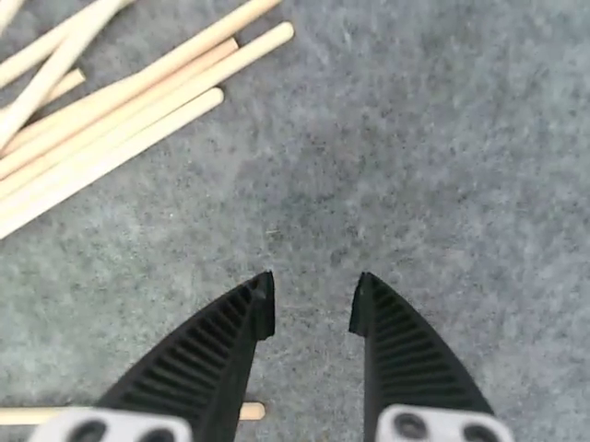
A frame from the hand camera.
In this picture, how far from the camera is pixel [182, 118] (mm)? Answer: That's 141 mm.
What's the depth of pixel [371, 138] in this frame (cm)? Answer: Around 14.2 cm.
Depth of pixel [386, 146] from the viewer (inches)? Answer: Approximately 5.6 in.
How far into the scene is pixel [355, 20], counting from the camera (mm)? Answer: It's about 137 mm away.
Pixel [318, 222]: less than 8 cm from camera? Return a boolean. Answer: false
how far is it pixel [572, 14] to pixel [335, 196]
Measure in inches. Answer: Roughly 3.8 in in a straight line.
